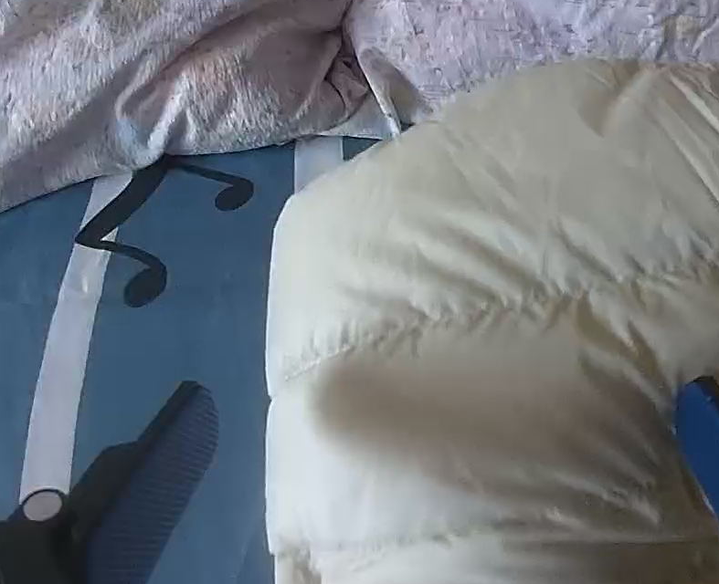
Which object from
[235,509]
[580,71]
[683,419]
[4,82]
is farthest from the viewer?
[4,82]

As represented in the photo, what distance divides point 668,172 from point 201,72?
0.245 m

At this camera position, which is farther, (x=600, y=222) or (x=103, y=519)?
(x=600, y=222)

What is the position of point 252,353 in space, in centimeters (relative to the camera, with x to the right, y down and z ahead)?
(-4.8, 2.7, 24.5)

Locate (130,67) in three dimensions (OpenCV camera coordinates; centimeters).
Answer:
(-12.6, -11.4, 26.4)

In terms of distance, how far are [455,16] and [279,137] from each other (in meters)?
0.121

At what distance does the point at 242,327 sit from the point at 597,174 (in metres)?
0.182

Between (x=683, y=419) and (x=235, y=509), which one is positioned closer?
(x=683, y=419)

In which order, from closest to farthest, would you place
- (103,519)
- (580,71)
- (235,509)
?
1. (103,519)
2. (580,71)
3. (235,509)

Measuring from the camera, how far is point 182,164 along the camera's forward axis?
32.8cm

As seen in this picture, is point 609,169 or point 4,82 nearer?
point 609,169

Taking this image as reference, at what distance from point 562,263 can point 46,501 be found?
10.5cm

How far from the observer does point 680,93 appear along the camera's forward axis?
113mm

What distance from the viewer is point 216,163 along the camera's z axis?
32.4 centimetres

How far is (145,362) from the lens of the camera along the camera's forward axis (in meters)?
0.247

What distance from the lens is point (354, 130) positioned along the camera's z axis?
0.320 m

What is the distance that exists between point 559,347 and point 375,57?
0.800 ft

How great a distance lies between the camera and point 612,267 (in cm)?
10.6

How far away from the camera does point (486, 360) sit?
0.345ft

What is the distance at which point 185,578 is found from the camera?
0.187 meters

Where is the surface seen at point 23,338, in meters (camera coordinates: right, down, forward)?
(-0.180, 0.029, 0.261)

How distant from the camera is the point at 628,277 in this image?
0.347ft

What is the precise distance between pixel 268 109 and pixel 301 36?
0.155 feet
